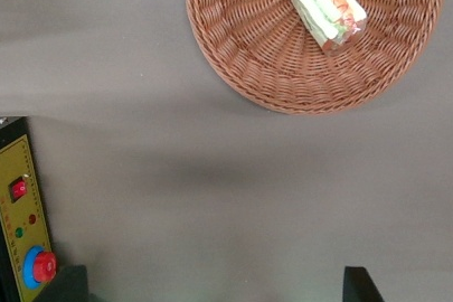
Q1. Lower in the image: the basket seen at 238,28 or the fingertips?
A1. the fingertips

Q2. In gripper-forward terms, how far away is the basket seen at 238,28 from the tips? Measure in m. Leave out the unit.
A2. 0.411

